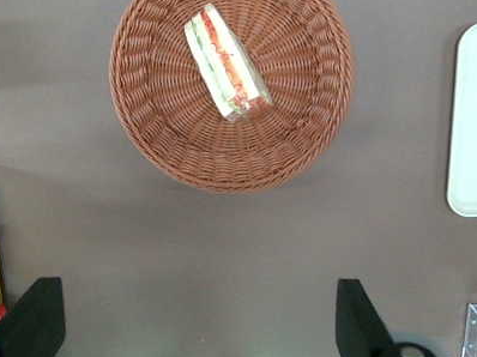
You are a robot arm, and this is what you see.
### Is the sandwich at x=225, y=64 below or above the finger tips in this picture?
above

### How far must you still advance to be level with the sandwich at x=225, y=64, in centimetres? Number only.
36.3

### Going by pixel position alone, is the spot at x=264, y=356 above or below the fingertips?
below

